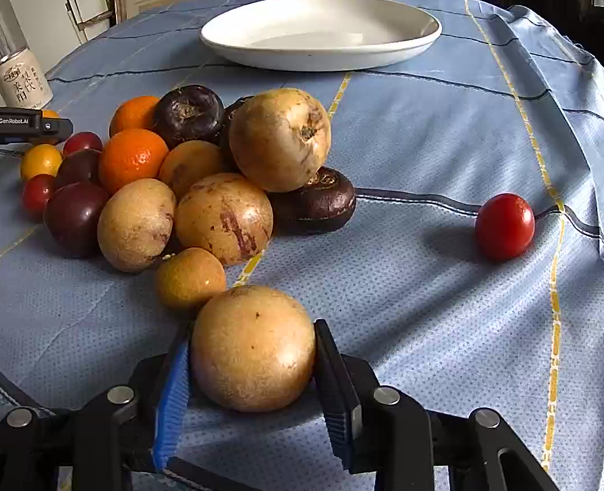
### Camera-to-tan round fruit @ (x=252, y=347) range?
99mm

### How far from the empty white plate @ (x=321, y=31) is the lone red tomato @ (x=504, y=226)?
336mm

### Quick one: the empty white plate @ (x=321, y=31) or the lone red tomato @ (x=504, y=226), which is farther out from the camera?
the empty white plate

### point (x=91, y=302) or point (x=396, y=489) nearer to camera
point (x=396, y=489)

### What's the camera's distance to point (x=475, y=220)?
155mm

### From the camera, how far is point (x=453, y=323)?
125mm

